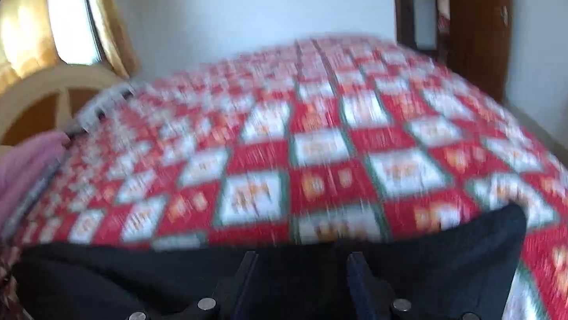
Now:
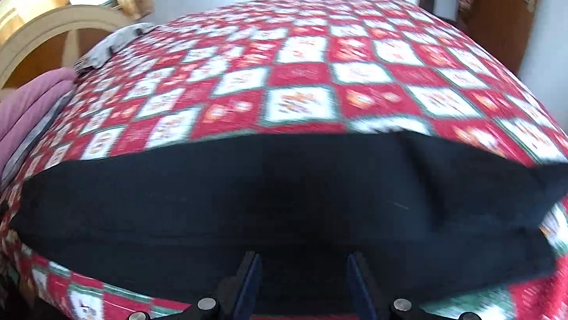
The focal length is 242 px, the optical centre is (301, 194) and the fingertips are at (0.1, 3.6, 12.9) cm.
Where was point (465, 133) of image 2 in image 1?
[425, 212]
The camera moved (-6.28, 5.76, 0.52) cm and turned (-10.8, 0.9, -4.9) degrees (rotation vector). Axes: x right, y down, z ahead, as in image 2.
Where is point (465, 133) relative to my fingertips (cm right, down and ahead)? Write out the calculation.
Match in image 1: (425, 212)
Lens distortion: too large to triangulate
Depth ~ 21.3 cm
Right of the camera ~ 17.9 cm
Down from the camera ~ -6.7 cm
Offset = (right, down, depth) - fingertips = (17.9, -6.7, 21.3) - (0.1, 3.6, 12.9) = (17.8, -10.3, 8.4) cm
Between the fingers? no
